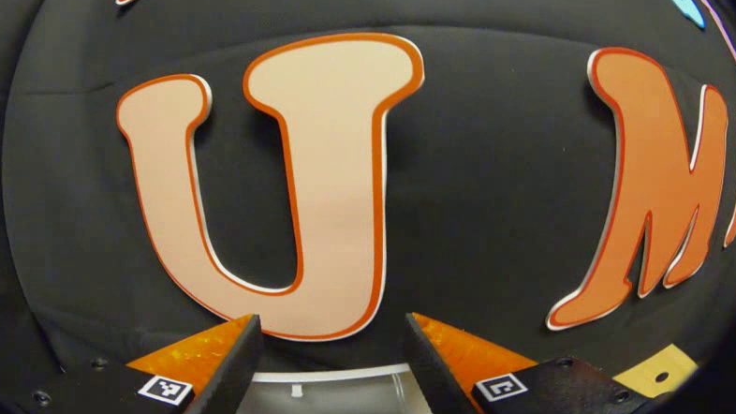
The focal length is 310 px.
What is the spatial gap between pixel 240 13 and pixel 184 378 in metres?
0.305

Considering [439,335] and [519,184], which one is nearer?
[439,335]

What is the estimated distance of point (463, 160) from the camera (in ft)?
0.690

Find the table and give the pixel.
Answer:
(658,375)

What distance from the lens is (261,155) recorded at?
22.1 cm

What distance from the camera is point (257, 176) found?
0.227 metres

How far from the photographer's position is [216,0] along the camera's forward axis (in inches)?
7.94

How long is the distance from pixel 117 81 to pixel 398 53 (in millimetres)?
320

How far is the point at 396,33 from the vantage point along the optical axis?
192 mm

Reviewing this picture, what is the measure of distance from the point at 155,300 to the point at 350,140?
1.094ft

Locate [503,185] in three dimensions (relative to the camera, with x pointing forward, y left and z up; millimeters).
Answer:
(212, -104, 15)

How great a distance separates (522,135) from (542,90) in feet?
0.149

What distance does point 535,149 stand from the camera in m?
0.201

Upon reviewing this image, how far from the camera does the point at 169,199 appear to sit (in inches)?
9.42

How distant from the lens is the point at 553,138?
0.196 m

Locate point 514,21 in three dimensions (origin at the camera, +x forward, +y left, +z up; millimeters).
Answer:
(175, -126, 161)

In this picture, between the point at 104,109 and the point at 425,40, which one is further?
the point at 104,109

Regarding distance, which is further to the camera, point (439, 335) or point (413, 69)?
point (413, 69)
